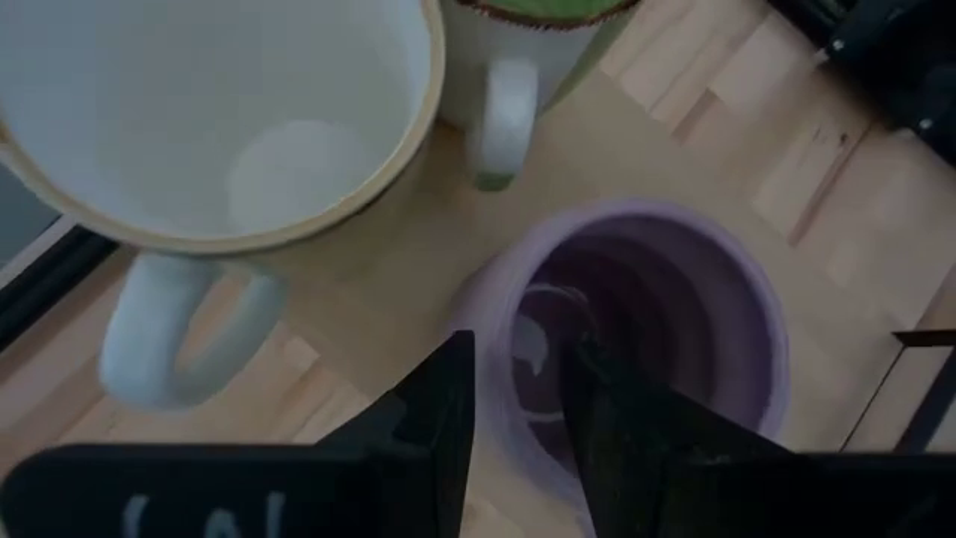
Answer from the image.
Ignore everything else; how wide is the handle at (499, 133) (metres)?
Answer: 0.017 metres
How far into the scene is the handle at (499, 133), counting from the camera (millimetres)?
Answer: 143 millimetres
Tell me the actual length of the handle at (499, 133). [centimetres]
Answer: 4.1 centimetres
